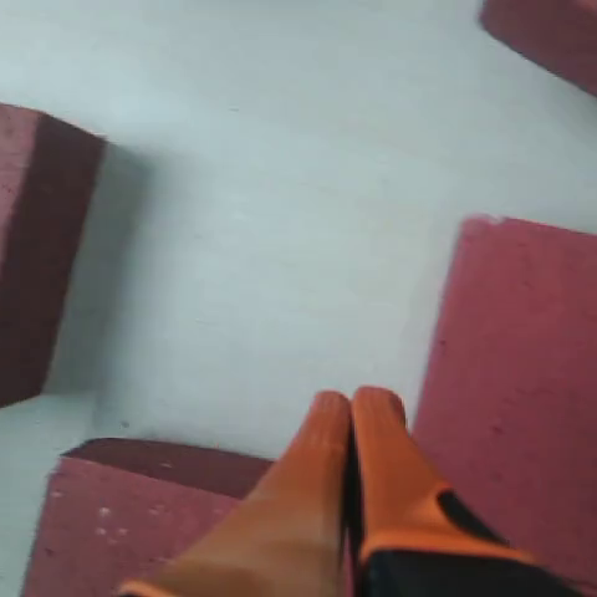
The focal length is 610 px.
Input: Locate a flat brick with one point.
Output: (x=581, y=412)
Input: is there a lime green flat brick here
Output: No
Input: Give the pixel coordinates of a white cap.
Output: Not in the image
